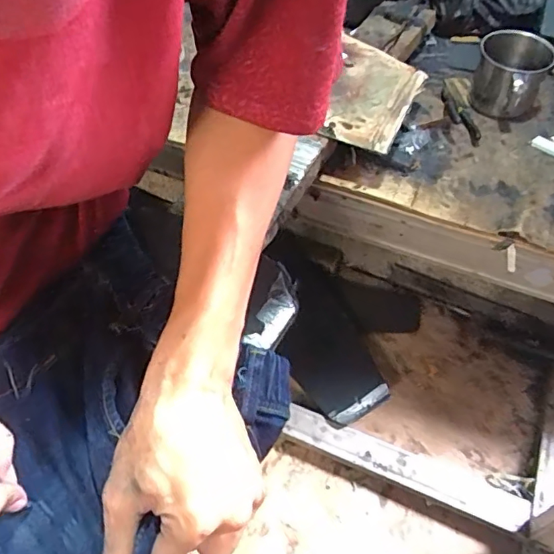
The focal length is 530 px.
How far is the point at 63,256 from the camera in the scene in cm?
42.5

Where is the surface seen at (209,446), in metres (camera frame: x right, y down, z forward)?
(-0.041, 0.102, 0.330)

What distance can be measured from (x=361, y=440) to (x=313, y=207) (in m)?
0.732

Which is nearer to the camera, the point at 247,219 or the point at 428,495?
the point at 247,219

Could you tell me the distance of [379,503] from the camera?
114.8cm

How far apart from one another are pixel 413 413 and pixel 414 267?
1.201 ft

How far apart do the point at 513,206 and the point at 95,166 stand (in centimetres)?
40.0

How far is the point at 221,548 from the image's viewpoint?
333 millimetres

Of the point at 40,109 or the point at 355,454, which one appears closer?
the point at 40,109

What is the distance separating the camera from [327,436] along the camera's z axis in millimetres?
1197

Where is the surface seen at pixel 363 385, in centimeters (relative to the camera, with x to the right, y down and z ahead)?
(19.7, 24.5, 123.0)

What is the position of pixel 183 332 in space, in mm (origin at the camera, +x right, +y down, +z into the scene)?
(-60, 35, 343)

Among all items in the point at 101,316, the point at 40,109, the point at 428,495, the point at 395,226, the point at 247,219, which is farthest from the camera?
the point at 428,495

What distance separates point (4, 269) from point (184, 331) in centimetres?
15.6

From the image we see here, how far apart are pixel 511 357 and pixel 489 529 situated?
0.379 m

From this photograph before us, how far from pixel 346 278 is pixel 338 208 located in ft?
2.818

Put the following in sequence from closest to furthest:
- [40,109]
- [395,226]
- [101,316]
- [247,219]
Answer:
[40,109] → [247,219] → [101,316] → [395,226]

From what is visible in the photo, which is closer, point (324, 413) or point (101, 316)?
point (101, 316)

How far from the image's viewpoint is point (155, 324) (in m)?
0.404

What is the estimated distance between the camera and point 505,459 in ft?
3.831

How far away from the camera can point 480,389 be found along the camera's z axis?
4.119ft

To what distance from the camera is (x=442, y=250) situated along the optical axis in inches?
22.52

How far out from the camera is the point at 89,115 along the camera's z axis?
0.904ft
